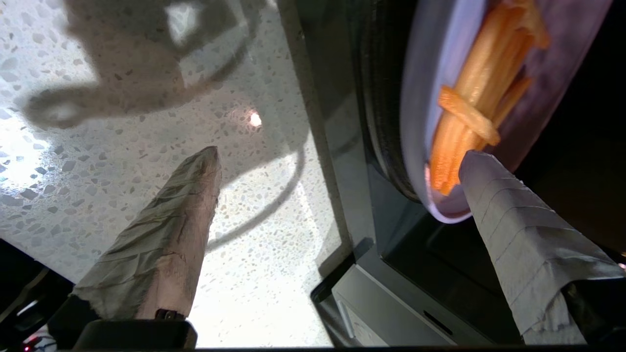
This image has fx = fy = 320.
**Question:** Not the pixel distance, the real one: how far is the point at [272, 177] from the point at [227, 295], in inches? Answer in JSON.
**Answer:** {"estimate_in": 3.8}

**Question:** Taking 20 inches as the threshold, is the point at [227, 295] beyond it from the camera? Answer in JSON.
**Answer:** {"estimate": false}

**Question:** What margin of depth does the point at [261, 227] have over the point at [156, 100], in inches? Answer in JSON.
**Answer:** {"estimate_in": 3.2}

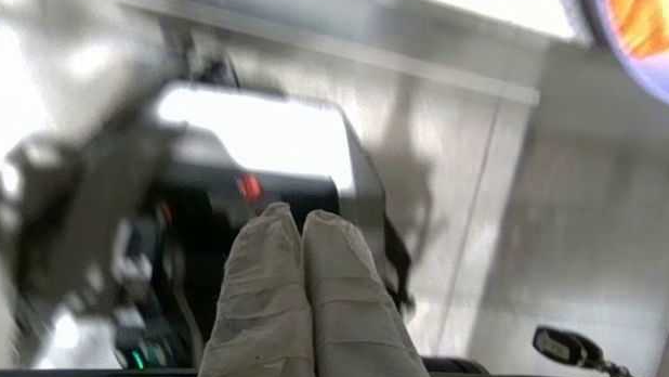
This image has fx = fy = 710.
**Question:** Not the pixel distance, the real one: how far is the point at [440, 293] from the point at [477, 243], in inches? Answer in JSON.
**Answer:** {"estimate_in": 4.5}

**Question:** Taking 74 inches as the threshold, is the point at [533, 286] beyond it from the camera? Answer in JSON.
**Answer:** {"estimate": false}

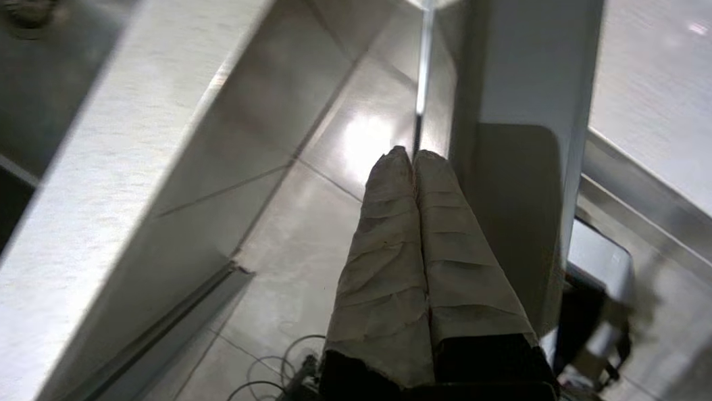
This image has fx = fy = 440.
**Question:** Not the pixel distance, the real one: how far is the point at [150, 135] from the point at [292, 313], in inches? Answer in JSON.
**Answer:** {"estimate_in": 37.9}

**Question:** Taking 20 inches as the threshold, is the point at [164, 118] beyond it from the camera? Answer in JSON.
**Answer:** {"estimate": false}

